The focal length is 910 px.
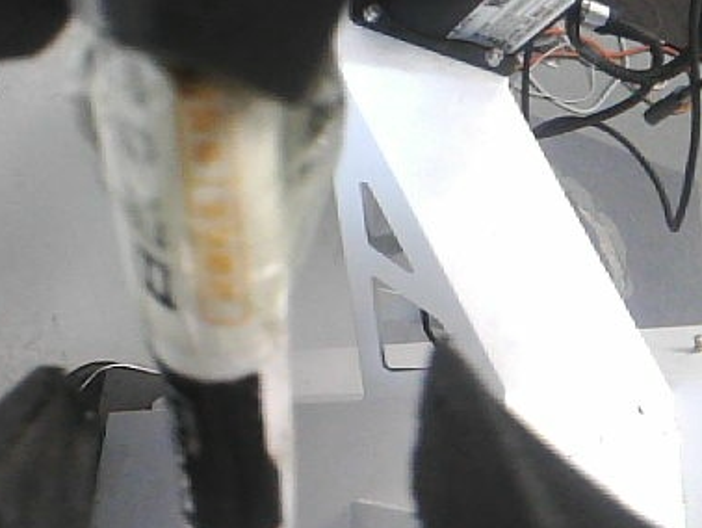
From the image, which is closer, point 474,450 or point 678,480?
point 474,450

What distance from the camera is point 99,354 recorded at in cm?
112.1

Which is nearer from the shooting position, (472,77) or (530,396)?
(472,77)

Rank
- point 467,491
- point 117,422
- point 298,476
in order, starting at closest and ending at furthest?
point 467,491
point 298,476
point 117,422

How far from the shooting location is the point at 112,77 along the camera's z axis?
71mm

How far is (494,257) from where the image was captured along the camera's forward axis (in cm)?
50.6

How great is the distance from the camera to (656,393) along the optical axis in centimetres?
57.1

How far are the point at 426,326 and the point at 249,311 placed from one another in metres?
0.47

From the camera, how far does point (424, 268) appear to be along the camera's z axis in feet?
1.65

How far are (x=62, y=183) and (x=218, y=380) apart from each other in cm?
114.7

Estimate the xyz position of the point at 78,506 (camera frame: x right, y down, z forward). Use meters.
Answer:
(-0.035, 0.031, 0.115)

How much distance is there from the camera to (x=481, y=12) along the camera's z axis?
0.45m

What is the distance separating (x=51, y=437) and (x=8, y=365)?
1031 mm

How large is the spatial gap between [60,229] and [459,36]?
0.81 m

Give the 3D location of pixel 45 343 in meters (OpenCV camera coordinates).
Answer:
(-0.374, 0.097, 1.092)

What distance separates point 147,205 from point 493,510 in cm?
5.1

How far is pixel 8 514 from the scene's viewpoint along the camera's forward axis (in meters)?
0.09

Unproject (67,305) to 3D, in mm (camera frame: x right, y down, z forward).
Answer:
(-356, 53, 1122)

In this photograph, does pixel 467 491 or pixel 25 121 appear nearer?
pixel 467 491

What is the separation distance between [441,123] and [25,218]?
80.3cm

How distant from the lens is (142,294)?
89mm

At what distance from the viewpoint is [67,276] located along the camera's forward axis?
3.726ft

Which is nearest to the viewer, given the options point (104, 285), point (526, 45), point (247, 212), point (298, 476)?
point (247, 212)
